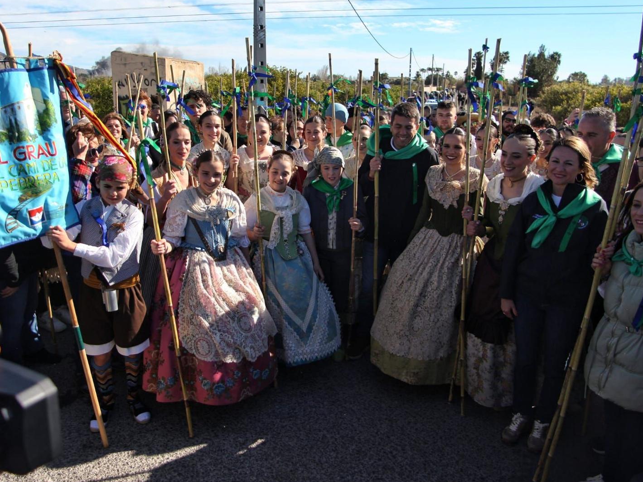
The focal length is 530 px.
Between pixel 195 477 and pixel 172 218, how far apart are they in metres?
1.58

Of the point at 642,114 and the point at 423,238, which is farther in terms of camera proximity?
the point at 423,238

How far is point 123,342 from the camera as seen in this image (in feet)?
10.8

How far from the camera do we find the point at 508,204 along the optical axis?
338 centimetres

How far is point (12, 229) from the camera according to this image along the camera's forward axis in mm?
2592

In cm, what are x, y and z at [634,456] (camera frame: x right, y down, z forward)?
(155, 107, 271)

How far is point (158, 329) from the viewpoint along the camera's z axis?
3.48 metres

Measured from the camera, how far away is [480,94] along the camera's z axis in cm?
398

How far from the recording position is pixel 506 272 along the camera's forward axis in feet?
10.6

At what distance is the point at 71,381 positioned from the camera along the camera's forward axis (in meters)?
3.90

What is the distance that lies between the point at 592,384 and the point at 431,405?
1202mm

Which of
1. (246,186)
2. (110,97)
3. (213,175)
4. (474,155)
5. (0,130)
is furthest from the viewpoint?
(110,97)

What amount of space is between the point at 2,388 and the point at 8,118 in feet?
6.60

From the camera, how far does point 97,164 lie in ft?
14.0

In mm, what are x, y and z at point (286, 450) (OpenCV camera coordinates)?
(-215, 1265, 3221)

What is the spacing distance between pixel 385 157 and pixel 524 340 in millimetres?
1772

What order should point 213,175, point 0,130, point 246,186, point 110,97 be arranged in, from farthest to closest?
point 110,97 → point 246,186 → point 213,175 → point 0,130

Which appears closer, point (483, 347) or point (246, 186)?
point (483, 347)

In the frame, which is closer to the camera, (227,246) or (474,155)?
(227,246)

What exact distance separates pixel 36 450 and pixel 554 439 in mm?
2625

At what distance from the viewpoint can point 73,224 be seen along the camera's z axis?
2.88 m

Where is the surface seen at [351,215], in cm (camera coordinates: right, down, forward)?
(24, -21, 425)

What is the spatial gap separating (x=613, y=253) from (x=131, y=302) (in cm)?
274
